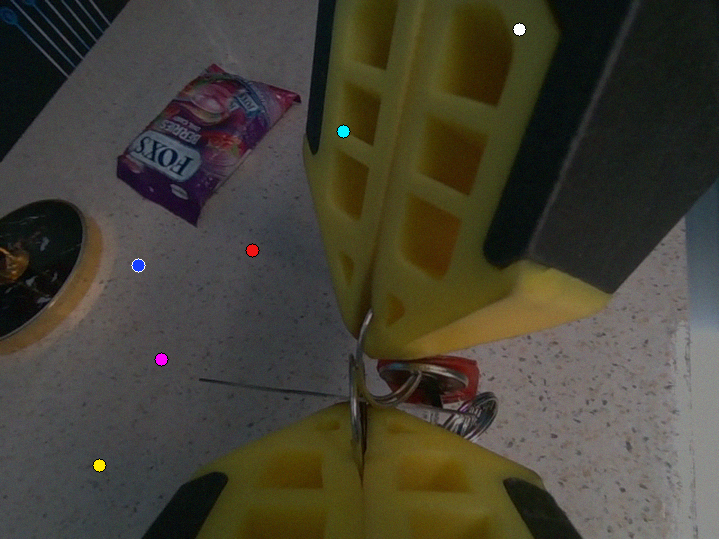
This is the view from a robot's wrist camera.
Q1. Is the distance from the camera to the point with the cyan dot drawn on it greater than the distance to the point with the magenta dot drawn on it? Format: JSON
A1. {"result": false}

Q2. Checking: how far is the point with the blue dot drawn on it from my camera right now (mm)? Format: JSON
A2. {"result_mm": 389}

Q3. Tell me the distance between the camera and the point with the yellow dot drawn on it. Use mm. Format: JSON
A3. {"result_mm": 306}

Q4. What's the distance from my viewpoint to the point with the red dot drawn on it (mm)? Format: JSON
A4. {"result_mm": 365}

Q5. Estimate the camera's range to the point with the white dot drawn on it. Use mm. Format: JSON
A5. {"result_mm": 44}

